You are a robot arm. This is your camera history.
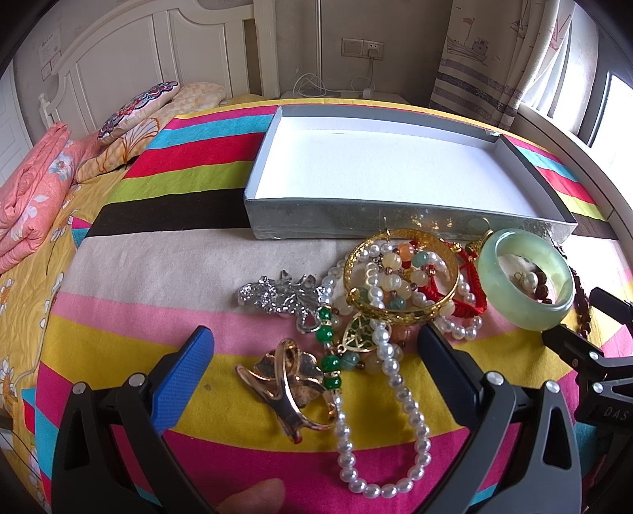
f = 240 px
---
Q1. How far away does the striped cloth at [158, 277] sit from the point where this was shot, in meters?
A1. 0.137m or so.

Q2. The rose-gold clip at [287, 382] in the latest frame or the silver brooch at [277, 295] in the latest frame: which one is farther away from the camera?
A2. The silver brooch is the more distant one.

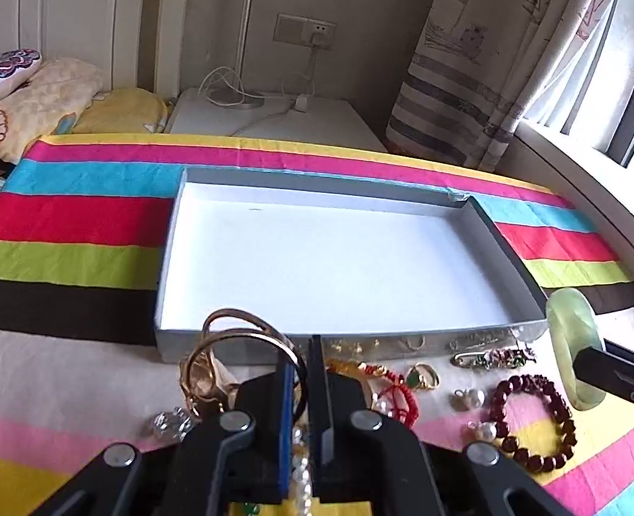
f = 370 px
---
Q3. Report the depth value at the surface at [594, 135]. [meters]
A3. I'd say 0.757m.

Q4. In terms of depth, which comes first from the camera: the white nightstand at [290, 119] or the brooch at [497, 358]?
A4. The closer one is the brooch.

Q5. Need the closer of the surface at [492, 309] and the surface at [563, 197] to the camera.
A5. The surface at [492, 309] is in front.

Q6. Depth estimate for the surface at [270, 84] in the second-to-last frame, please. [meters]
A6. I'd say 0.810m.

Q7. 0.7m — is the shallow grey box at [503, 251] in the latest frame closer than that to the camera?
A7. yes

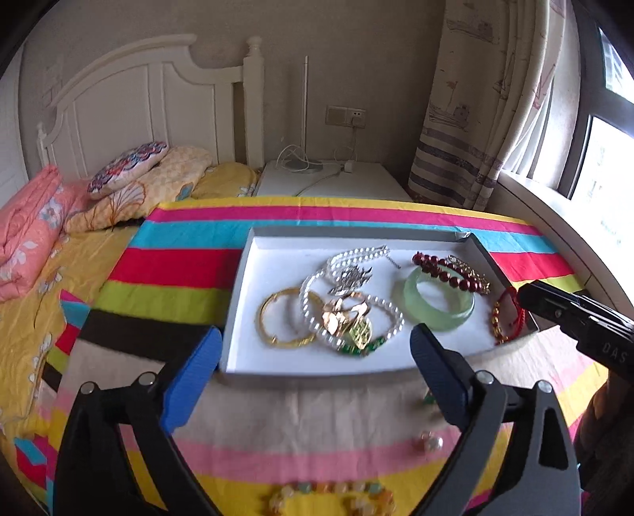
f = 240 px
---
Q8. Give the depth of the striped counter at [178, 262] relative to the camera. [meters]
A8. Approximately 0.263m.

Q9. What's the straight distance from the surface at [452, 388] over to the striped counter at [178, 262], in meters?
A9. About 0.293m.

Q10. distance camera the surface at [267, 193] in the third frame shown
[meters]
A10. That's 0.737m.

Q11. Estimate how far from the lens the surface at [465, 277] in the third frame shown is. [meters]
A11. That's 0.236m.

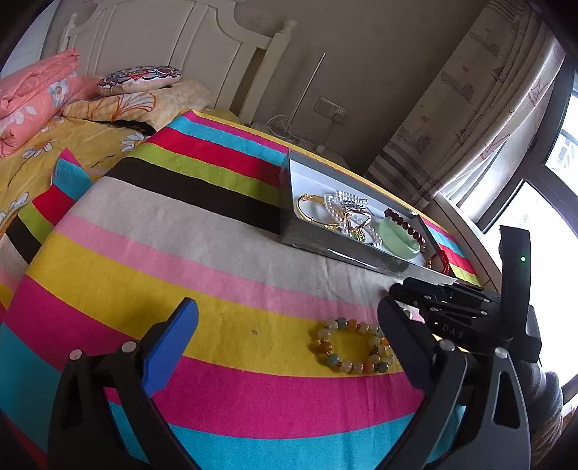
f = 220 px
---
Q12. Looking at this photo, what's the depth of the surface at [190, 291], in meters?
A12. It's 0.138m away.

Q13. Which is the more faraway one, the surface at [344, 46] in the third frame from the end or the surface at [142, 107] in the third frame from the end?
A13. The surface at [344, 46] in the third frame from the end sits farther back.

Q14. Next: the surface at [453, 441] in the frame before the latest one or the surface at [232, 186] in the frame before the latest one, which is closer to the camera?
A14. The surface at [453, 441] in the frame before the latest one is closer to the camera.

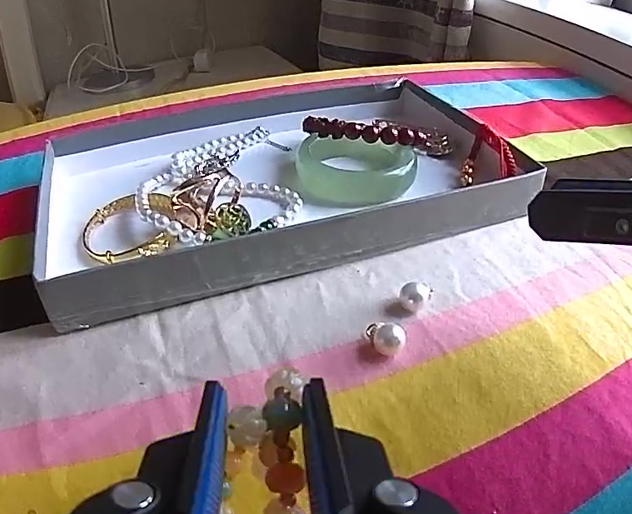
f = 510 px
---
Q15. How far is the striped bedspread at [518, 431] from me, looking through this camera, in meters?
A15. 0.188m from the camera.

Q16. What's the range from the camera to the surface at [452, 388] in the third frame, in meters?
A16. Roughly 0.068m.

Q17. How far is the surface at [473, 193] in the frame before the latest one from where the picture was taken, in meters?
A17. I'd estimate 0.725m.

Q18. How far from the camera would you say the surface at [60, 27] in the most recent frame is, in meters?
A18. The camera is 0.956m from the surface at [60, 27] in the most recent frame.

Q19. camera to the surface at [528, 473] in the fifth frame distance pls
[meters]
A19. The surface at [528, 473] in the fifth frame sits about 0.172m away.

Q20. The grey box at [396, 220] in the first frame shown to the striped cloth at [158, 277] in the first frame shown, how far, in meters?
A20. Somewhere around 0.154m.

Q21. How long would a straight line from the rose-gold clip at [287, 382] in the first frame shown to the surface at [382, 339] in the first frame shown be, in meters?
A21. ~0.045m

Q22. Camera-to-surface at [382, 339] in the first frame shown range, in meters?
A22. Looks like 0.100m.

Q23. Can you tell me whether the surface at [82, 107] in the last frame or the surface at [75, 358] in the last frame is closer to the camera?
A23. The closer one is the surface at [75, 358] in the last frame.

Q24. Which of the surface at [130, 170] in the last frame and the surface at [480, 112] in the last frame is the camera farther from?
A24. The surface at [480, 112] in the last frame is further away.

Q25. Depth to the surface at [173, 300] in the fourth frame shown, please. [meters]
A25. The camera is 0.127m from the surface at [173, 300] in the fourth frame shown.

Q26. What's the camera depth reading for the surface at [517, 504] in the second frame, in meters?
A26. About 0.055m.

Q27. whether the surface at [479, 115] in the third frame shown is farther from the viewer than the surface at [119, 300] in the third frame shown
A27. yes

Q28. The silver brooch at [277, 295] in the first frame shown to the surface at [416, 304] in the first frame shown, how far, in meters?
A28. Somewhere around 0.069m.

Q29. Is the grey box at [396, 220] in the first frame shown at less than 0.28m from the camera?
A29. yes

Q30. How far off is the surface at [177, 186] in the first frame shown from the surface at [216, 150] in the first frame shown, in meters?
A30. I'd say 0.066m.

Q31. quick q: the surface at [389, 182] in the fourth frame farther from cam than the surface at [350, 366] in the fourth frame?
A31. yes

